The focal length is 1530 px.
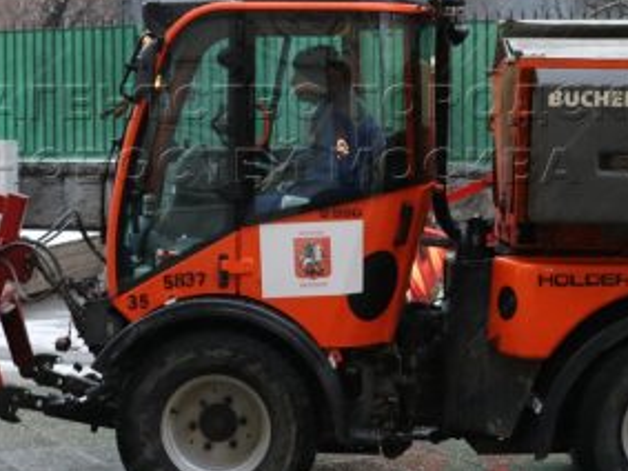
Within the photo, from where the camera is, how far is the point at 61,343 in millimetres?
7705

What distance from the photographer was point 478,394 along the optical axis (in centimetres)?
702

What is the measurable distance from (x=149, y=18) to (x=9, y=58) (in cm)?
1127

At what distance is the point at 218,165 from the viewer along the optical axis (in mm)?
6962

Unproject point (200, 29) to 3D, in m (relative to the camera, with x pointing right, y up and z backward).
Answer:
(-0.51, 0.93, -6.91)

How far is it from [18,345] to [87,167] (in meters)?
9.02

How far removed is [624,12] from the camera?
20.0 metres

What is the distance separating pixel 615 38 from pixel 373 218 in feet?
4.90

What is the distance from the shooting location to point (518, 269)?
6854 millimetres

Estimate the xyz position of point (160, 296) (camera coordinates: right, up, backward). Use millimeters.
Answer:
(-699, -277, -6996)

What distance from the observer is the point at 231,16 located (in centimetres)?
689

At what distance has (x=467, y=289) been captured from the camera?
23.2 ft

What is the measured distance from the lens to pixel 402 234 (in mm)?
7037

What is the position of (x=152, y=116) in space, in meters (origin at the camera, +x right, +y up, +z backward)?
(-0.74, 0.54, -6.94)

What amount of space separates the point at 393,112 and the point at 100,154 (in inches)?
425

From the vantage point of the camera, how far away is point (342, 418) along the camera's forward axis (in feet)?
22.6

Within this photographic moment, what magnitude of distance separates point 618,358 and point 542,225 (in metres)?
0.66

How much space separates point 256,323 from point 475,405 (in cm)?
106
